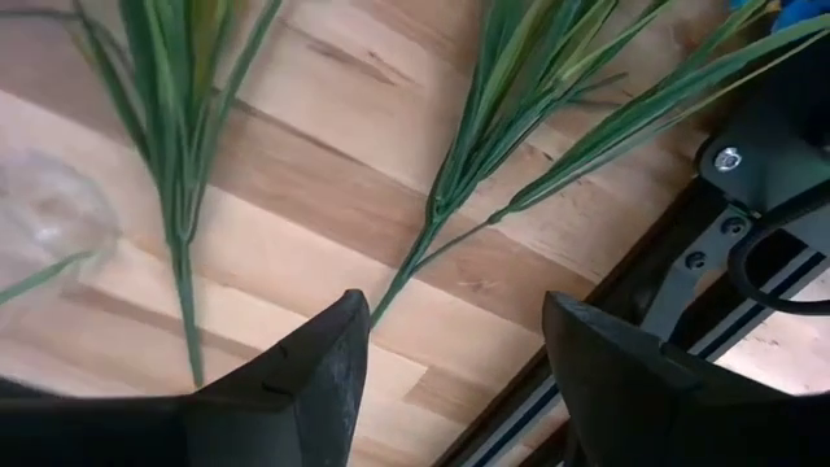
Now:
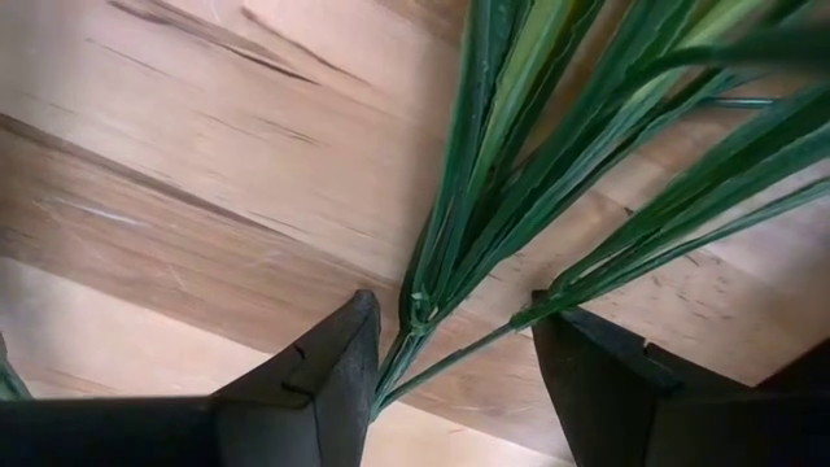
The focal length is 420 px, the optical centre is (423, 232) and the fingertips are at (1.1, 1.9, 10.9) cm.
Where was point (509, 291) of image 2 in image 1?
[486, 201]
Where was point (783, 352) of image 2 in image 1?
[629, 238]
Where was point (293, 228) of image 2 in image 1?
[374, 162]
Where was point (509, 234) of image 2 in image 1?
[486, 162]
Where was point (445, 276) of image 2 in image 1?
[454, 186]
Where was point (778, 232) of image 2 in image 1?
[617, 168]
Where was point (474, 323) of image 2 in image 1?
[466, 220]
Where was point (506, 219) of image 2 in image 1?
[485, 155]
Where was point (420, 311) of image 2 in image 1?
[439, 208]
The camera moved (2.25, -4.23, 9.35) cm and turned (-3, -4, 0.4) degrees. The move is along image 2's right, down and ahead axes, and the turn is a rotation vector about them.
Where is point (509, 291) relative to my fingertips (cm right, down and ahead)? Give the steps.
Same point in image 1: (486, 201)
Lens distortion: small
With the camera's turn undone = (486, 201) rotated by (3, 4, -0.4) degrees = (516, 178)
Disparity in y = 178 − 291 = -113 px
Pixels from centre = 178 − 232 = -54 px
Depth = (focal length × move down − pixels from centre × move ahead) ÷ disparity = (420 × (-4.23) − (-54) × 9.35) ÷ (-113) = (-1776.6 − (-504.9)) ÷ (-113) = -1271.7 ÷ (-113) = 11.3 cm
Right of the camera = (x − centre x) × depth ÷ focal length = (509 − 423) × 11.3 ÷ 420 = 2.3 cm
Down from the camera = (y − centre y) × depth ÷ focal length = (291 − 232) × 11.3 ÷ 420 = 1.6 cm
From the fingertips = (right, down, depth) − fingertips = (2.3, 1.6, 11.3) − (1.1, 1.9, 10.9) = (1.2, -0.3, 0.4) cm
Would the fingertips close on that exact spot? yes
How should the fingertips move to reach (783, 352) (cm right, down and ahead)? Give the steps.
Same point in image 1: (629, 238)
Lens distortion: small
With the camera's turn undone = (629, 238) rotated by (3, 4, -0.4) degrees = (667, 214)
Disparity in y = 214 − 352 = -138 px
Pixels from centre = 214 − 232 = -18 px
Depth = (focal length × move down − pixels from centre × move ahead) ÷ disparity = (420 × (-4.23) − (-18) × 9.35) ÷ (-138) = (-1776.6 − (-168.3)) ÷ (-138) = -1608.3 ÷ (-138) = 11.7 cm
Right of the camera ≈ 10.2 cm
Down from the camera ≈ 3.4 cm
From the fingertips = (right, down, depth) − fingertips = (10.2, 3.4, 11.7) − (1.1, 1.9, 10.9) = (9.1, 1.5, 0.8) cm
Would the fingertips close on that exact spot? no
